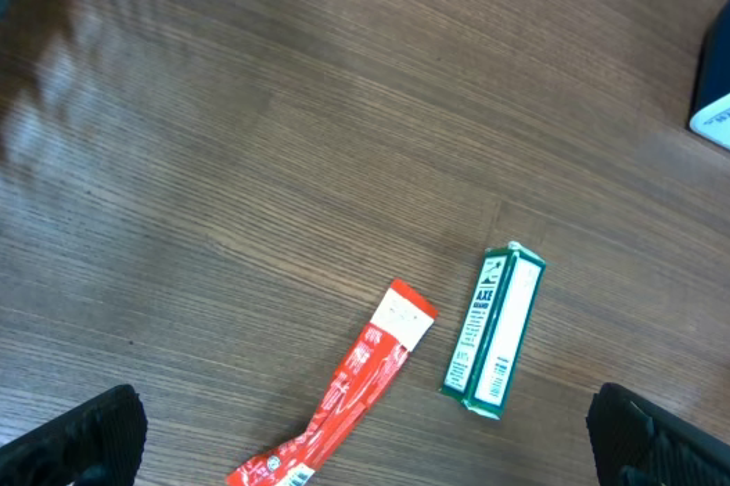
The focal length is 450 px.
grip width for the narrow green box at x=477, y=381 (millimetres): 37
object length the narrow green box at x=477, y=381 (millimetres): 99
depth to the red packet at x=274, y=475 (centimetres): 24
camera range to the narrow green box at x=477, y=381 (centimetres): 25
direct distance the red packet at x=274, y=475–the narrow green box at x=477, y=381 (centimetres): 12
